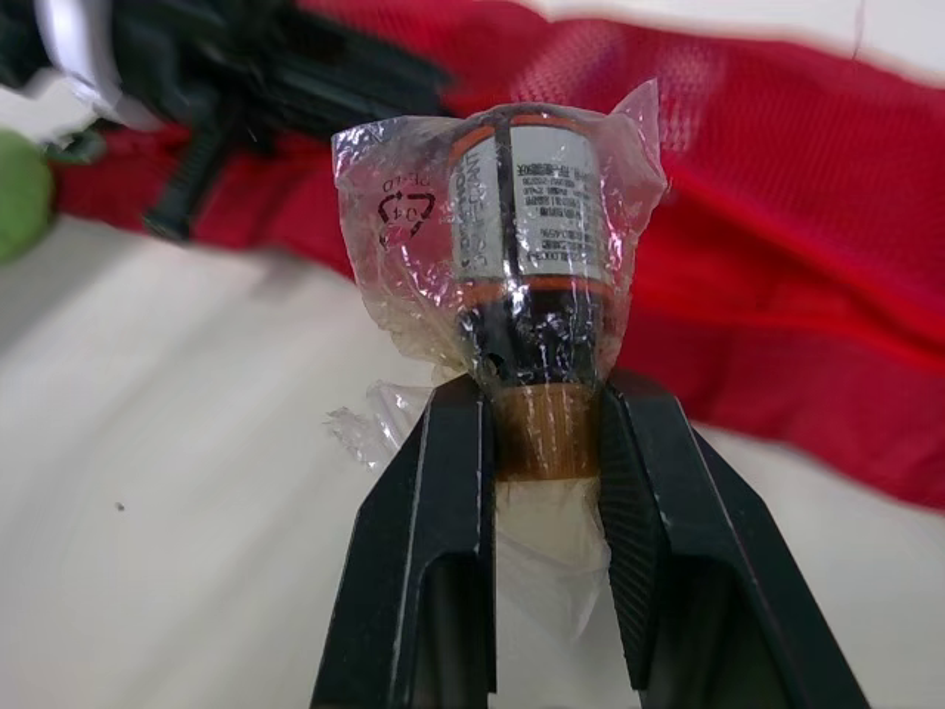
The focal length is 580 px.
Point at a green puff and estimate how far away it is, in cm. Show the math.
Location: (24, 170)
Opposite edges: (26, 139), (26, 250)
Span in the image = 250 − 139 = 111 px
True span ≈ 4.4 cm
Depth = focal length × true span / span in the image = 580 × 4.4 / 111 = 23.0 cm
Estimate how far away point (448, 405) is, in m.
0.08
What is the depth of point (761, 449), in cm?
14.0
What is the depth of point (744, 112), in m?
0.19
